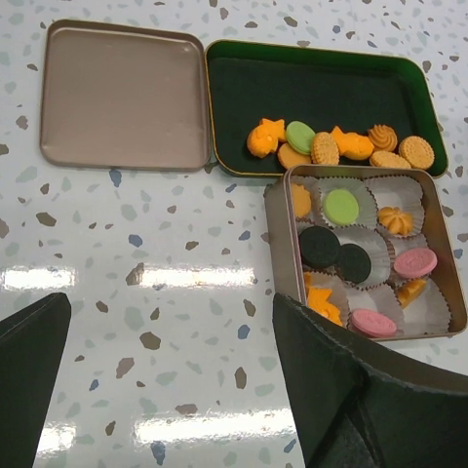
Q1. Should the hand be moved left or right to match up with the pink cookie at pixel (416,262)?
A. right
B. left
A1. A. right

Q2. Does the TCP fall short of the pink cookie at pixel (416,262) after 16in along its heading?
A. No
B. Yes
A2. A. No

